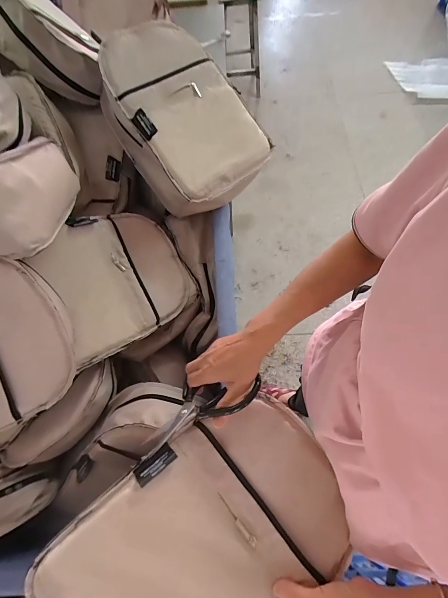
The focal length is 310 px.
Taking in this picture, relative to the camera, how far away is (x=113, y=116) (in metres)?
0.66

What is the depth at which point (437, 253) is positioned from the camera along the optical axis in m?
0.22

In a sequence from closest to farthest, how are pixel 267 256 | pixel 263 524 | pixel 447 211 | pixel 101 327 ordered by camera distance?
pixel 447 211 < pixel 263 524 < pixel 101 327 < pixel 267 256

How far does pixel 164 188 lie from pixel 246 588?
0.69m

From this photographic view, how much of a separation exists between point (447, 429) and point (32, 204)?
567 mm

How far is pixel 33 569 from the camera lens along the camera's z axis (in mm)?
361

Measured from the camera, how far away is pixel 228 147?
68.9 centimetres

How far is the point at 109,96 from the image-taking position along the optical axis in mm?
632

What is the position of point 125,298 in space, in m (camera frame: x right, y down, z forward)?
(-0.213, 0.000, 0.672)

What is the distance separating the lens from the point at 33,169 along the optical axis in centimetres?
48.4

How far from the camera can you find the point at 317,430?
0.41m

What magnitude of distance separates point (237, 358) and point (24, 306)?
13.30 inches

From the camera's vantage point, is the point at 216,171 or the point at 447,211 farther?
the point at 216,171

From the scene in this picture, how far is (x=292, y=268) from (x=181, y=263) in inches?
33.48

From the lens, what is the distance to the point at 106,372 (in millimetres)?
649

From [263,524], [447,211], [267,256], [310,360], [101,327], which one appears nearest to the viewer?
[447,211]

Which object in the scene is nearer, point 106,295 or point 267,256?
point 106,295

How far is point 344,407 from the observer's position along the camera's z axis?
0.37m

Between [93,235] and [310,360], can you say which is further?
[93,235]

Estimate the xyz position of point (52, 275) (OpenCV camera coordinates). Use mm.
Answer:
(-325, -45, 589)

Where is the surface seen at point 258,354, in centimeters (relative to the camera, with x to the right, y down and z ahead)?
(4.9, 7.8, 43.0)

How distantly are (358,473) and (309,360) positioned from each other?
183 millimetres

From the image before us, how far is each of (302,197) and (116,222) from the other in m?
1.24
